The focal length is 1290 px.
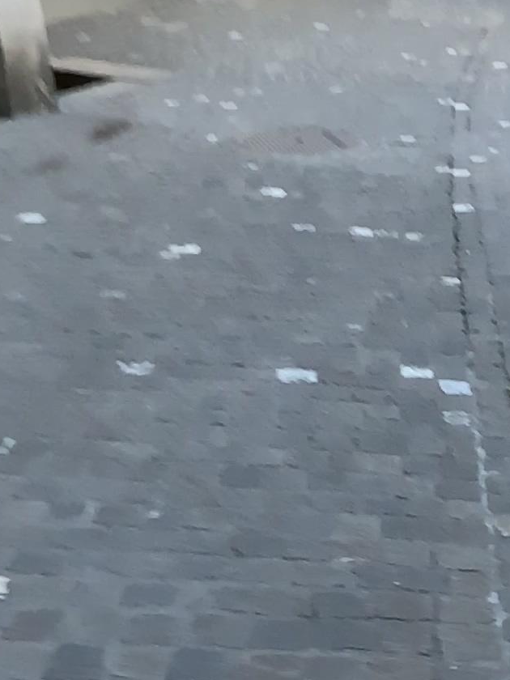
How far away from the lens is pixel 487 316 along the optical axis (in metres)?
4.04

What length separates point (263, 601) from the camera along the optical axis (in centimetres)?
244

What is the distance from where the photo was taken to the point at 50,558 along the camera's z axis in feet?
8.42

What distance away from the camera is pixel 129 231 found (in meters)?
4.91

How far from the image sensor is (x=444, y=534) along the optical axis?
8.84 feet

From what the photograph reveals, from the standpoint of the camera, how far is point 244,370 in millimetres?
3581

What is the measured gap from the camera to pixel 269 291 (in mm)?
4253

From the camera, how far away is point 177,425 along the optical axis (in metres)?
3.21

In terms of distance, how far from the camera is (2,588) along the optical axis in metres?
2.45
